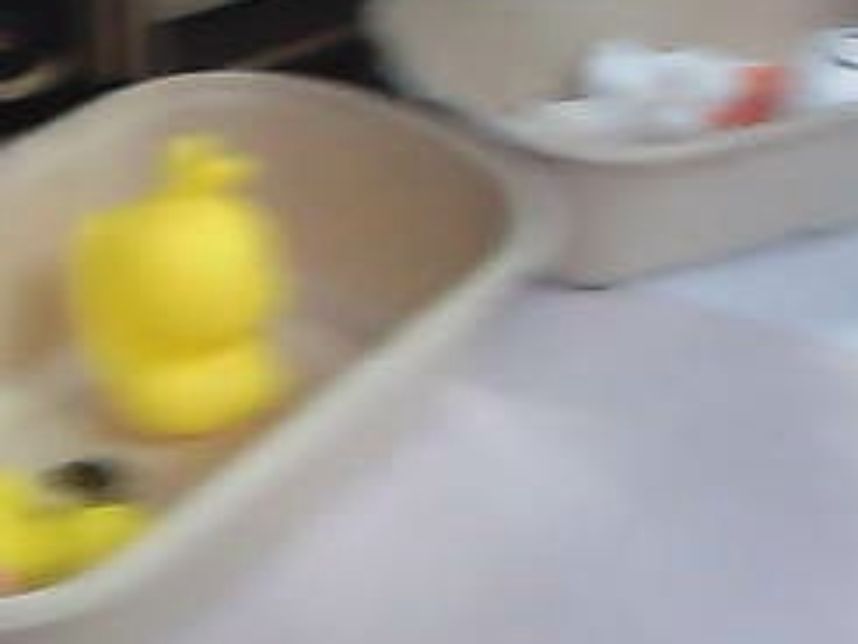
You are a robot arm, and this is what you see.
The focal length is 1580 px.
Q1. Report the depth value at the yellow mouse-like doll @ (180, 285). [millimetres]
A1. 323 mm

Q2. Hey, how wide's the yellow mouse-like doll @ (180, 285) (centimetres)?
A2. 4.5 cm

